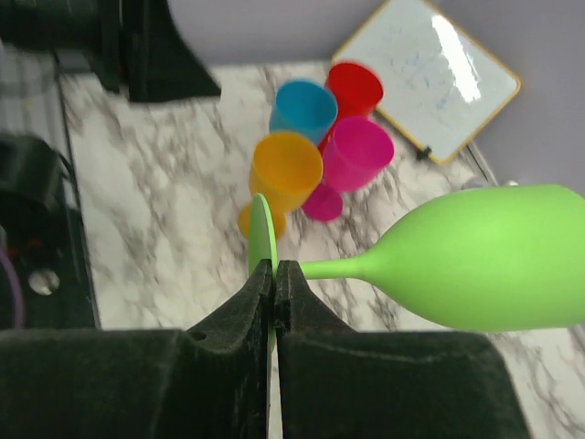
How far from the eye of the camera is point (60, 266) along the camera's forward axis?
45.3 cm

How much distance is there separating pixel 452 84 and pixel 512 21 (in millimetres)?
139

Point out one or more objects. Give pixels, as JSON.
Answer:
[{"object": "glass", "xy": [476, 260]}]

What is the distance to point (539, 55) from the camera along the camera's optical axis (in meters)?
0.60

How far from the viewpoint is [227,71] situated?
670 mm

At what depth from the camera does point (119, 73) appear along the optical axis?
0.26m

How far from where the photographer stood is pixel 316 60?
2.605 feet

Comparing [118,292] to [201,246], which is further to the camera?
[201,246]

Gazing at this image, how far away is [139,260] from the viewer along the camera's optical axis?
0.49 m

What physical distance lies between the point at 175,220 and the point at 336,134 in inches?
10.24

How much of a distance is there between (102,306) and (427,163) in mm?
601

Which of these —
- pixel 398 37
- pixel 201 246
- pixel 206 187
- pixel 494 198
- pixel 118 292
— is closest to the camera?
pixel 494 198

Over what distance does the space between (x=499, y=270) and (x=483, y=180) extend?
645mm

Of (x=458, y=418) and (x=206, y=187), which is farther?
(x=206, y=187)

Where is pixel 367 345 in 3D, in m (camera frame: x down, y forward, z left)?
(0.012, 0.034, -0.007)

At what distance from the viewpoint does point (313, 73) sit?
724 mm

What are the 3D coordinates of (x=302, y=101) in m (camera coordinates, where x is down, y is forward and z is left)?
(-0.164, 0.494, -0.011)

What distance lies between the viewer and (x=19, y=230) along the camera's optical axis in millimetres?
441
